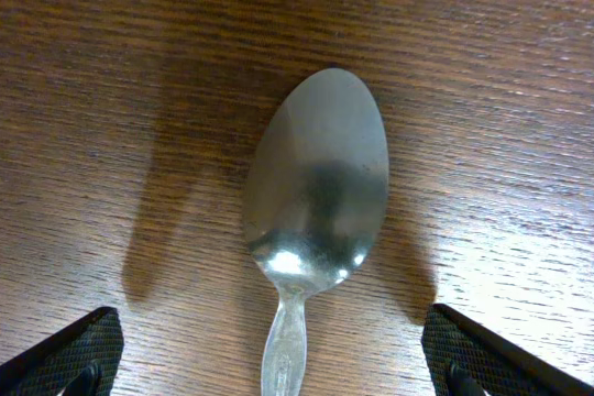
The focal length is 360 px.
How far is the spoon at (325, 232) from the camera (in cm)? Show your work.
True size: about 2.7 cm
Edges: (244, 232), (377, 232)
Size in pixels = 377 - 244 = 133 px
Distance from the camera = focal length * true size / size in pixels = 360 * 2.7 / 133 = 7.3 cm
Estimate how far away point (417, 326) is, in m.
0.100
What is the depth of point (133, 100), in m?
0.075
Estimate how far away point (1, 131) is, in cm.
7.9
